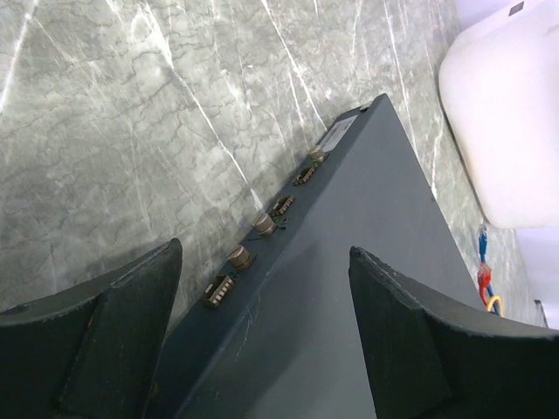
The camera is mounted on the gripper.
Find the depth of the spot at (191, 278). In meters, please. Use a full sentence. The camera sees the spot at (191, 278) at a depth of 0.169 m.
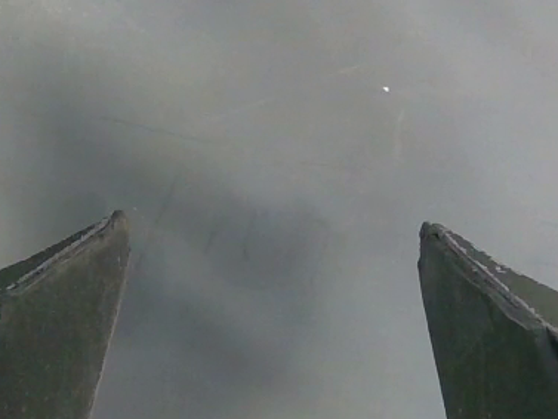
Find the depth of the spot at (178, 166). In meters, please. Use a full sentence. The camera sees the spot at (178, 166) at a depth of 0.195 m.
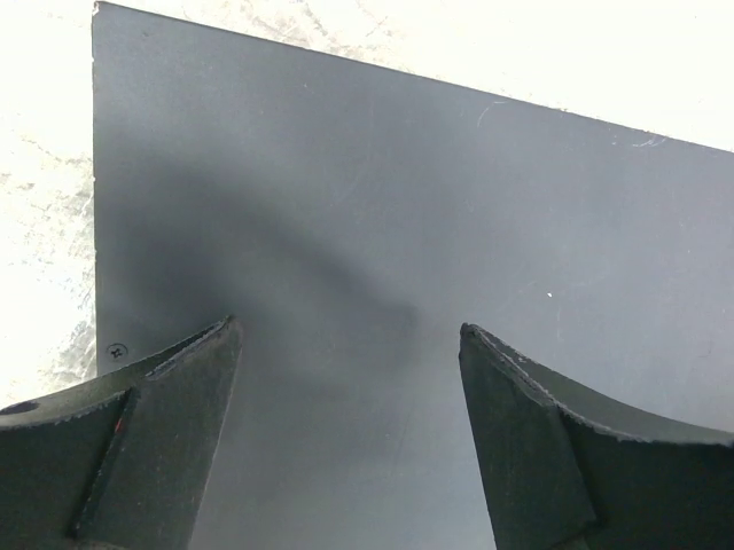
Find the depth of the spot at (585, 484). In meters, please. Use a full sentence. The camera sees the spot at (585, 484) at a depth of 0.065 m.
